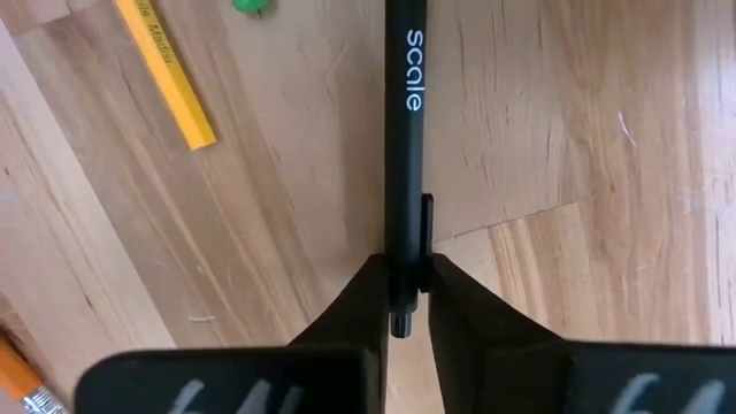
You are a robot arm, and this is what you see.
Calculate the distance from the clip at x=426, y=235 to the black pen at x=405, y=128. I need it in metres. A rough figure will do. Somewhere around 0.03 m.
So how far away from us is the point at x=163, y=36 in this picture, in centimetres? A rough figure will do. The point at x=163, y=36 sits about 9 cm away.
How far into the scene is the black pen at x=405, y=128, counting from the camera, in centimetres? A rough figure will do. Around 9 cm.
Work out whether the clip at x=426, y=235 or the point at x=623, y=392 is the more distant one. The clip at x=426, y=235 lies farther out.
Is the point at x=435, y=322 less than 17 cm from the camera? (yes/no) Yes
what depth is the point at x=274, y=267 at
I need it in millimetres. Looks like 115 mm.
